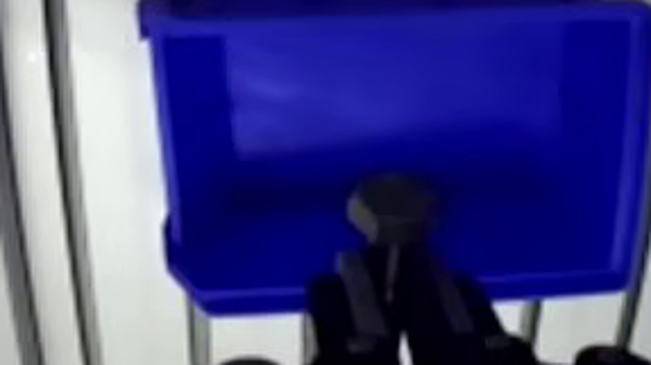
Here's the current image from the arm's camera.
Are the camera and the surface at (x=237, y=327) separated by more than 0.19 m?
Yep
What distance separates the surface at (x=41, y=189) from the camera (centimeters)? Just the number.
34.9
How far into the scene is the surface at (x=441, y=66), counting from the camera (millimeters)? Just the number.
337
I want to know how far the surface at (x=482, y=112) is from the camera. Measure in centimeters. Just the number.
34.6
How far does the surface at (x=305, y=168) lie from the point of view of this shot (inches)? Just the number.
13.8
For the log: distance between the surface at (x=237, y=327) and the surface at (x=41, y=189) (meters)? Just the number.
0.104
